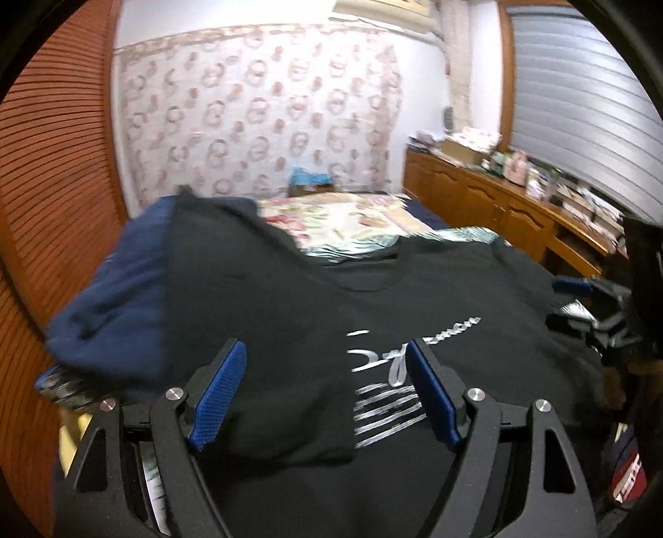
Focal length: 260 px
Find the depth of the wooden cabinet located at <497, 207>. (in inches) 49.2 inches
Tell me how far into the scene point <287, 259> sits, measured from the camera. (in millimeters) 248 millimeters
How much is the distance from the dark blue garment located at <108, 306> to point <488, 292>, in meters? 0.421 meters
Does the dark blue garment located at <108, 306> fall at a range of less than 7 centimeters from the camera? no
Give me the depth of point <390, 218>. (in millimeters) 1171 millimeters
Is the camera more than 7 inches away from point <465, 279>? yes
